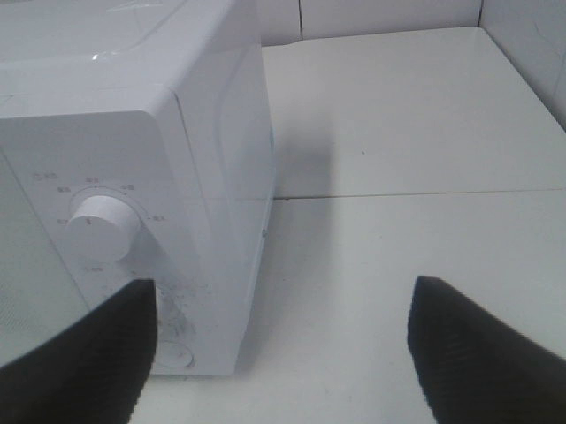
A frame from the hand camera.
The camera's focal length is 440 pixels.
closest to lens, pixel (49, 389) or pixel (365, 359) = Pixel (49, 389)
sensor-to-pixel (23, 119) distance = 22.8cm
pixel (409, 147) camera range = 62.4cm
distance camera to pixel (416, 270) = 44.8cm
camera range to pixel (483, 283) = 42.8cm
pixel (518, 253) z distance from camera = 45.5cm
